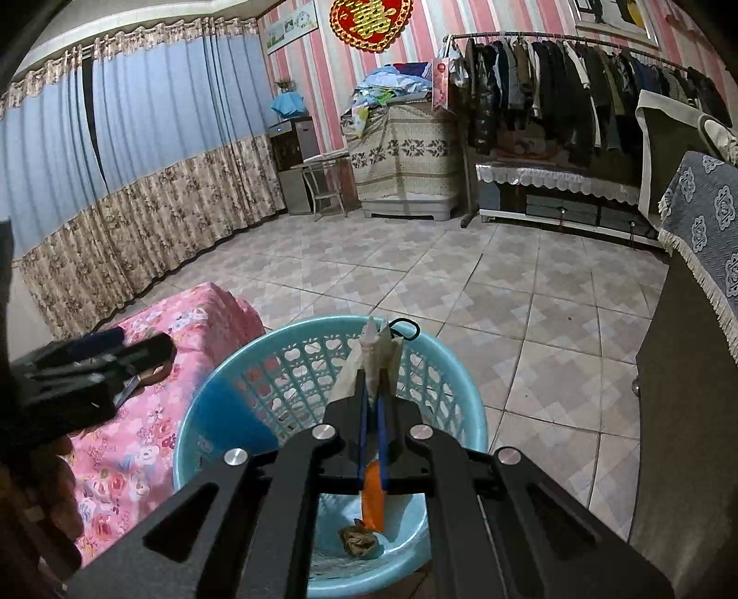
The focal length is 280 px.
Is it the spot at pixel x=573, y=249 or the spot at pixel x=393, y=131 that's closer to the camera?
The spot at pixel x=573, y=249.

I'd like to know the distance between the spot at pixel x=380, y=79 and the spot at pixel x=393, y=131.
0.42m.

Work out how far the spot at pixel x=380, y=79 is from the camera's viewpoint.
1.51m.

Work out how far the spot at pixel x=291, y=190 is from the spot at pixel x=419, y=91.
1.70m.

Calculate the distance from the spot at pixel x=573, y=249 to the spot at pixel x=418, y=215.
1.09m.

